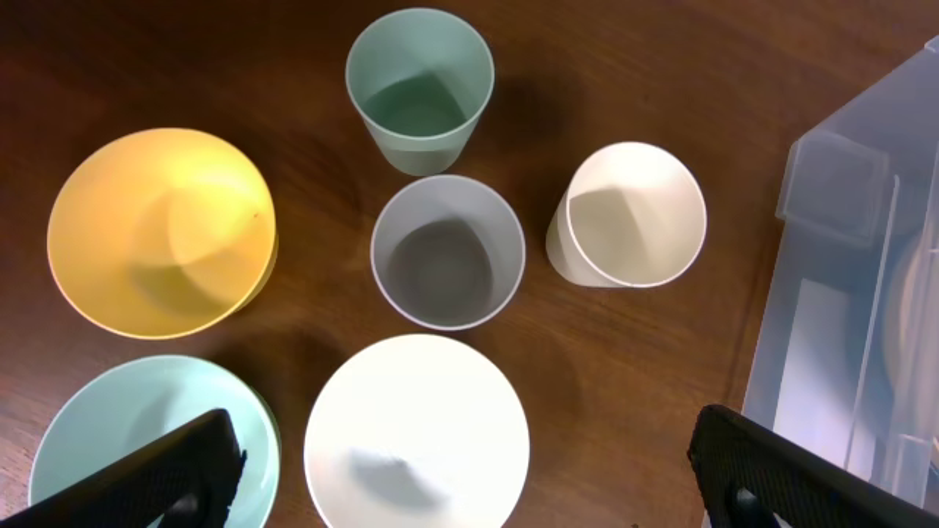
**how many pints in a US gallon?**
8 pints

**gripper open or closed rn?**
It's open, with the two black fingers spread wide apart.

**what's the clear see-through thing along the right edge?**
It looks like a clear plastic bin or container, only partly in view.

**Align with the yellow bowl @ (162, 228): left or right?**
left

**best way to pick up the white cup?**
Pinch its wall with one finger inside the rim and one outside, using a light grip so it doesn't tip.

